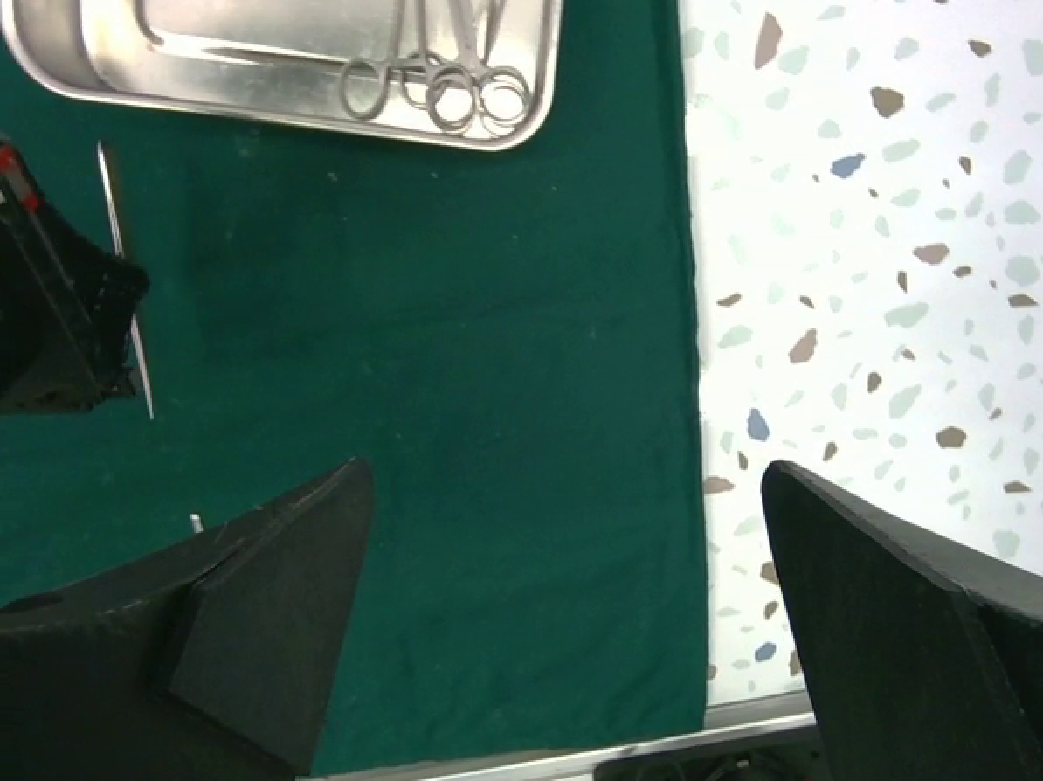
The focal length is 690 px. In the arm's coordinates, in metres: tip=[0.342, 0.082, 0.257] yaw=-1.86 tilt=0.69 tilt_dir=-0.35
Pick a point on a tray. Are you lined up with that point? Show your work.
Tray: at (250, 42)
Going straight down, the gripper lands at: (548, 348)
Gap right in the picture ≈ -0.149 m
Gap up in the picture ≈ 0.157 m
Picture right, in the arm's axes = (cos(yaw), sin(yaw)) = (cos(-1.86), sin(-1.86)) = (-0.285, -0.958)
Picture up, in the arm's axes = (-sin(yaw), cos(yaw)) = (0.958, -0.285)
Move = gap right × picture right + gap up × picture up = -0.149 × (-0.285, -0.958) + 0.157 × (0.958, -0.285) = (0.193, 0.098) m
Goal = tip + move = (0.342, 0.082) + (0.193, 0.098) = (0.535, 0.180) m
Distance to move = √(0.193² + 0.098²) = 0.216 m
Lined up (within 0.02 m)? 0.216 ≥ 0.02, so no
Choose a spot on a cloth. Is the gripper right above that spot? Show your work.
Cloth: at (467, 322)
Going straight down, the gripper lands at: (548, 348)
Gap right in the picture ≈ -0.045 m
Gap up in the picture ≈ 0.015 m
Picture right, in the arm's axes = (cos(yaw), sin(yaw)) = (cos(-1.86), sin(-1.86)) = (-0.285, -0.958)
Picture up, in the arm's axes = (-sin(yaw), cos(yaw)) = (0.958, -0.285)
Move = gap right × picture right + gap up × picture up = -0.045 × (-0.285, -0.958) + 0.015 × (0.958, -0.285) = (0.027, 0.039) m
Goal = tip + move = (0.342, 0.082) + (0.027, 0.039) = (0.369, 0.121) m
Distance to move = √(0.027² + 0.039²) = 0.047 m
Lined up (within 0.02 m)? 0.047 ≥ 0.02, so no
